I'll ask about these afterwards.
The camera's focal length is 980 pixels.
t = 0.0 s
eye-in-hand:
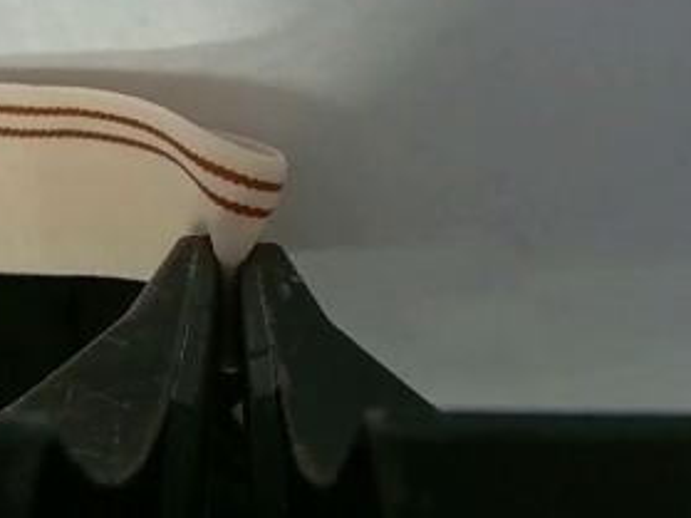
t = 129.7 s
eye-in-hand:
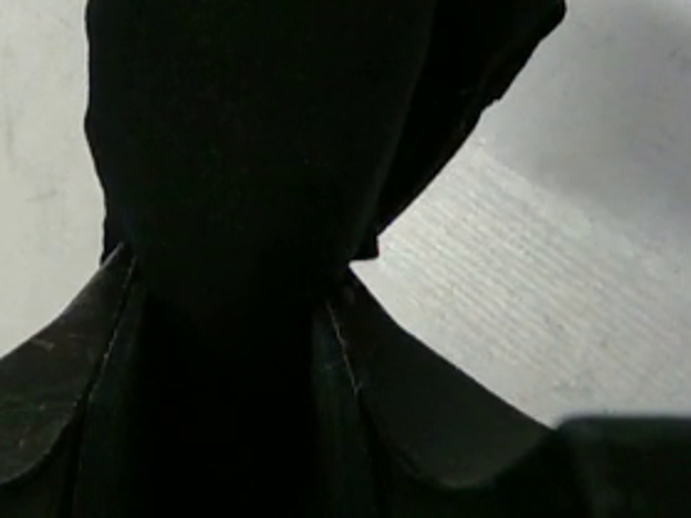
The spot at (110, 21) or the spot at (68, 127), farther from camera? the spot at (68, 127)
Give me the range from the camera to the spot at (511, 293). 28.7 cm
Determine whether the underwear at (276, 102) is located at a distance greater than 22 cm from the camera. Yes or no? no
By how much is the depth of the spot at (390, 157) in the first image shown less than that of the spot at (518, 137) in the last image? 13.3 cm
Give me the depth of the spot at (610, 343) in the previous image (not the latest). 15.9 cm
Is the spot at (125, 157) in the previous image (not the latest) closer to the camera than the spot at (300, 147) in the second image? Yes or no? no
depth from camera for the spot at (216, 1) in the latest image 10.5 cm
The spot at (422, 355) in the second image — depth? 10.1 cm
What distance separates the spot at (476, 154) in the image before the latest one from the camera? 14.3 cm
